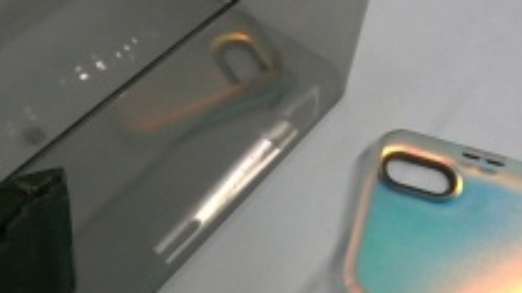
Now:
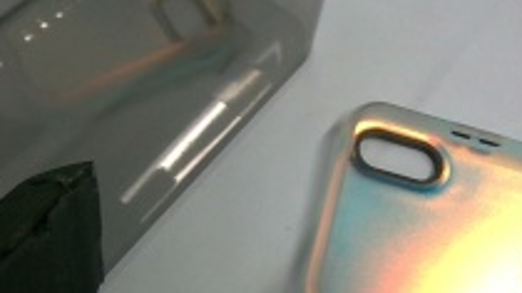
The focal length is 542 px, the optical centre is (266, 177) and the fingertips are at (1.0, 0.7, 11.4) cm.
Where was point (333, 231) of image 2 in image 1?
[366, 232]
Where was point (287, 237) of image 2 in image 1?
[327, 237]
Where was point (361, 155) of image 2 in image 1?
[388, 173]
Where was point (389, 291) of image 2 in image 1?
[414, 280]
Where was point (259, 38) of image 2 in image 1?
[303, 81]
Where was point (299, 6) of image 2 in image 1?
[335, 56]
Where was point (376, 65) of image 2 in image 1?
[399, 101]
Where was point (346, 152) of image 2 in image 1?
[375, 170]
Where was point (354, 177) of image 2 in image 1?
[382, 190]
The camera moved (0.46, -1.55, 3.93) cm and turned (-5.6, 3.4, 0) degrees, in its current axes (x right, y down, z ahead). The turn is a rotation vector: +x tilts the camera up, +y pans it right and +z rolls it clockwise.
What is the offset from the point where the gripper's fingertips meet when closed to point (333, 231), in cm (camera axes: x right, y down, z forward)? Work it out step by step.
Match in image 1: (366, 232)
Lens distortion: small
Corrected for the turn = (366, 232) rotated by (5.6, -3.4, 0) degrees = (333, 179)
Parallax in y = 179 - 231 = -52 px
Pixels from centre = 179 - 177 = 2 px
Depth = (focal length × move down - pixels from centre × move ahead) / parallax = (542 × (-1.55) - 2 × 3.93) / (-52) = (-840.1 - 7.86) / (-52) = -847.96 / (-52) = 16.3 cm
Right of the camera = (x - centre x) × depth / focal length = (333 - 266) × 16.3 / 542 = 2.0 cm
Down from the camera = (y - centre y) × depth / focal length = (231 - 177) × 16.3 / 542 = 1.6 cm
Offset = (right, down, depth) - fingertips = (2.0, 1.6, 16.3) - (1.0, 0.7, 11.4) = (1.0, 0.9, 4.9) cm
Between the fingers? no
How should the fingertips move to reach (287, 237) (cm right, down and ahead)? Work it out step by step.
Match in image 1: (327, 237)
Lens distortion: small
Corrected for the turn = (327, 237) rotated by (5.6, -3.4, 0) degrees = (294, 184)
Parallax in y = 184 - 237 = -53 px
Pixels from centre = 184 - 177 = 7 px
Depth = (focal length × move down - pixels from centre × move ahead) / parallax = (542 × (-1.55) - 7 × 3.93) / (-53) = (-840.1 - 27.51) / (-53) = -867.61 / (-53) = 16.4 cm
Right of the camera = (x - centre x) × depth / focal length = (287 - 266) × 16.4 / 542 = 0.6 cm
Down from the camera = (y - centre y) × depth / focal length = (237 - 177) × 16.4 / 542 = 1.8 cm
Offset = (right, down, depth) - fingertips = (0.6, 1.8, 16.4) - (1.0, 0.7, 11.4) = (-0.4, 1.1, 5.0) cm
Between the fingers? no
